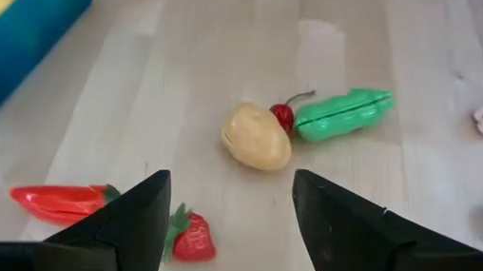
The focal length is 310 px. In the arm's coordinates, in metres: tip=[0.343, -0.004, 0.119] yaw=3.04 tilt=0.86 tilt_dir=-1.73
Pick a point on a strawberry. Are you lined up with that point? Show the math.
Strawberry: at (194, 238)
Where the gripper would land if it went straight down: (204, 238)
Gap right in the image ≈ -0.006 m
Gap up in the image ≈ -0.001 m
Image right, in the arm's axes = (cos(yaw), sin(yaw)) = (cos(3.04), sin(3.04)) = (-0.995, 0.101)
Image up, in the arm's axes = (-sin(yaw), cos(yaw)) = (-0.101, -0.995)
Move = gap right × image right + gap up × image up = -0.006 × (-0.995, 0.101) + (-0.001) × (-0.101, -0.995) = (0.006, 0.000) m
Goal = tip + move = (0.343, -0.004) + (0.006, 0.000) = (0.349, -0.004) m
Distance to move = √(0.006² + 0.000²) = 0.006 m
Lined up (within 0.02 m)? 0.006 < 0.02, so yes
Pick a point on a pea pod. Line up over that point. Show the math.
Pea pod: at (343, 114)
Where the gripper would land if it went straight down: (204, 238)
Gap right in the image ≈ 0.109 m
Gap up in the image ≈ 0.092 m
Image right, in the arm's axes = (cos(yaw), sin(yaw)) = (cos(3.04), sin(3.04)) = (-0.995, 0.101)
Image up, in the arm's axes = (-sin(yaw), cos(yaw)) = (-0.101, -0.995)
Move = gap right × image right + gap up × image up = 0.109 × (-0.995, 0.101) + 0.092 × (-0.101, -0.995) = (-0.118, -0.081) m
Goal = tip + move = (0.343, -0.004) + (-0.118, -0.081) = (0.225, -0.085) m
Distance to move = √((-0.118)² + (-0.081)²) = 0.143 m
Lined up already (within 0.02 m)? 0.143 ≥ 0.02, so no
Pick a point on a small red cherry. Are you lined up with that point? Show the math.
Small red cherry: at (282, 114)
Where the gripper would land if it went straight down: (204, 238)
Gap right in the image ≈ 0.065 m
Gap up in the image ≈ 0.096 m
Image right, in the arm's axes = (cos(yaw), sin(yaw)) = (cos(3.04), sin(3.04)) = (-0.995, 0.101)
Image up, in the arm's axes = (-sin(yaw), cos(yaw)) = (-0.101, -0.995)
Move = gap right × image right + gap up × image up = 0.065 × (-0.995, 0.101) + 0.096 × (-0.101, -0.995) = (-0.074, -0.089) m
Goal = tip + move = (0.343, -0.004) + (-0.074, -0.089) = (0.269, -0.093) m
Distance to move = √((-0.074)² + (-0.089)²) = 0.116 m
Lined up (within 0.02 m)? 0.116 ≥ 0.02, so no
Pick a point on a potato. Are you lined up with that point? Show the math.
Potato: at (257, 136)
Where the gripper would land if it went straight down: (204, 238)
Gap right in the image ≈ 0.038 m
Gap up in the image ≈ 0.068 m
Image right, in the arm's axes = (cos(yaw), sin(yaw)) = (cos(3.04), sin(3.04)) = (-0.995, 0.101)
Image up, in the arm's axes = (-sin(yaw), cos(yaw)) = (-0.101, -0.995)
Move = gap right × image right + gap up × image up = 0.038 × (-0.995, 0.101) + 0.068 × (-0.101, -0.995) = (-0.045, -0.064) m
Goal = tip + move = (0.343, -0.004) + (-0.045, -0.064) = (0.298, -0.068) m
Distance to move = √((-0.045)² + (-0.064)²) = 0.078 m
Lined up (within 0.02 m)? 0.078 ≥ 0.02, so no
